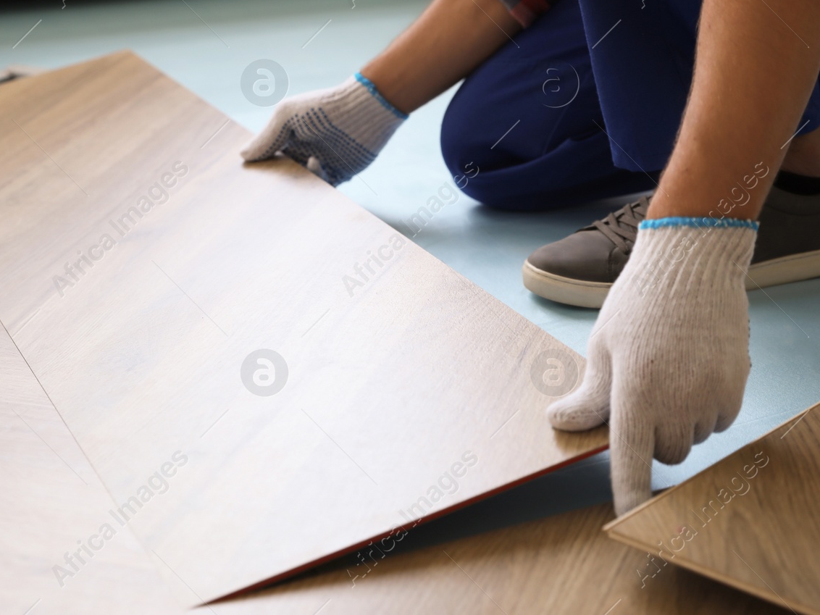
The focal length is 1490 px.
width (the white knitted glove at (x=668, y=350)) (metres): 0.10
the white knitted glove at (x=668, y=350) vs the grey sneaker at (x=773, y=257) farther: grey sneaker
